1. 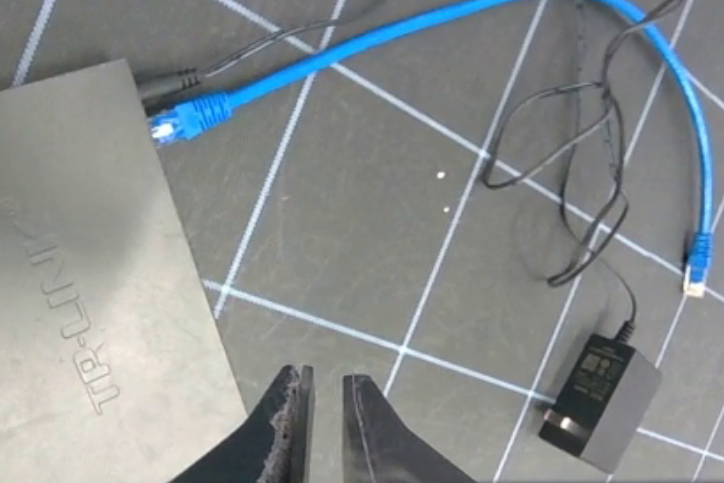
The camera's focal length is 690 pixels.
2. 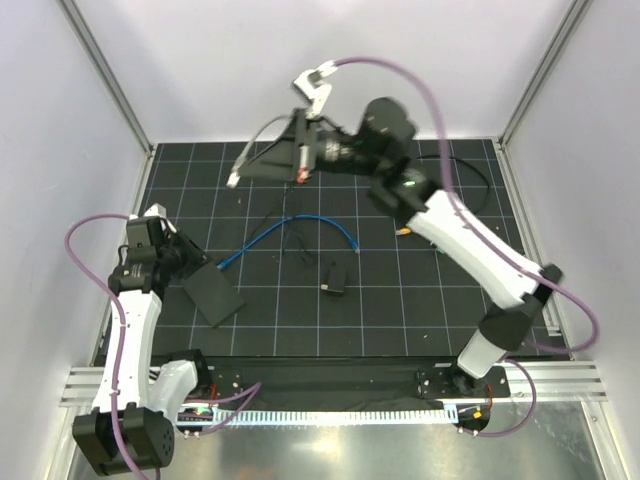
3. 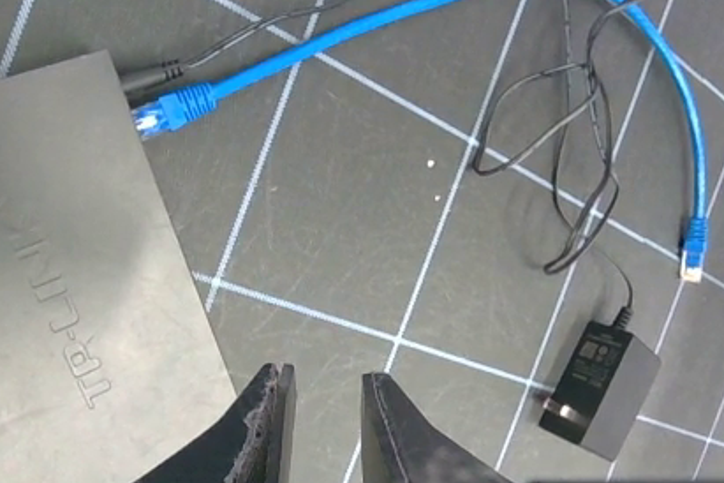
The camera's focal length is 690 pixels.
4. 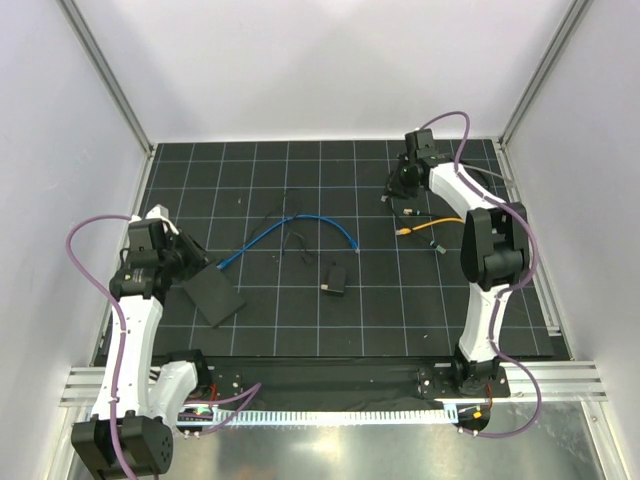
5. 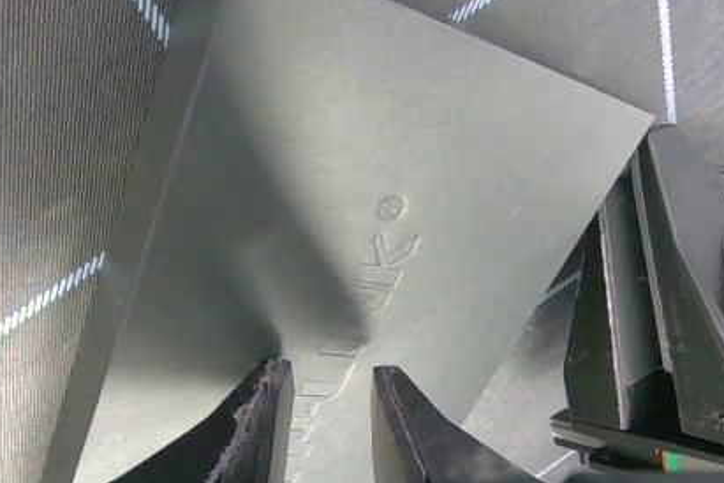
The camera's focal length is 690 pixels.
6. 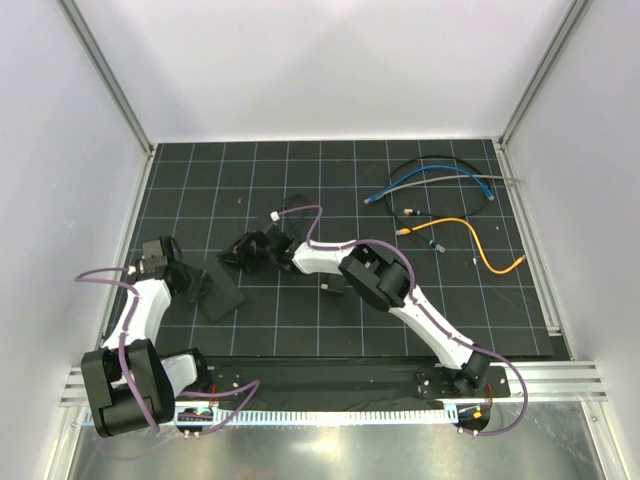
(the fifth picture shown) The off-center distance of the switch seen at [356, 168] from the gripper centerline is 7mm to the right.
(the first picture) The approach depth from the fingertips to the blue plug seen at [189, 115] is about 137mm.
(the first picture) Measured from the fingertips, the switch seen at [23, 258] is 137mm away.
